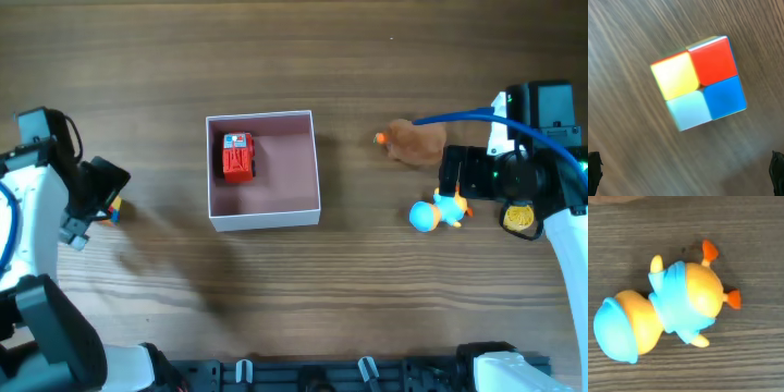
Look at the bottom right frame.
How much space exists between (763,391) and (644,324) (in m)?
0.126

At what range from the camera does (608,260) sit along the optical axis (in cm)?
30.1

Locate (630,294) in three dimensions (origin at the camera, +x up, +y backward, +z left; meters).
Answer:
(0.000, -0.279, 0.043)

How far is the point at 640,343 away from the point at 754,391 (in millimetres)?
116

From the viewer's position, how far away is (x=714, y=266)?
0.307 m

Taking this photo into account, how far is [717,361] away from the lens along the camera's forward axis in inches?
12.36

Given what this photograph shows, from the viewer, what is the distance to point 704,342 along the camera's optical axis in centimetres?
28.7

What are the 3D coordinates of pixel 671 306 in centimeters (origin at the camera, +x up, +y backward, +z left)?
(-0.9, -26.7, 1.1)

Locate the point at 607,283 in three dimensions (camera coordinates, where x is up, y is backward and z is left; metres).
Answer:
(0.009, -0.302, 0.067)

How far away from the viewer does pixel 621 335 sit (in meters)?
0.259

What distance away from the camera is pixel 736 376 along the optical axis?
316mm

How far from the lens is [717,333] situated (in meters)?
0.312

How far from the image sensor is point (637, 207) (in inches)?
11.75

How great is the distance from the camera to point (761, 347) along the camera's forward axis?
315mm

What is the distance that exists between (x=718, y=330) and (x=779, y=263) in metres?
0.075
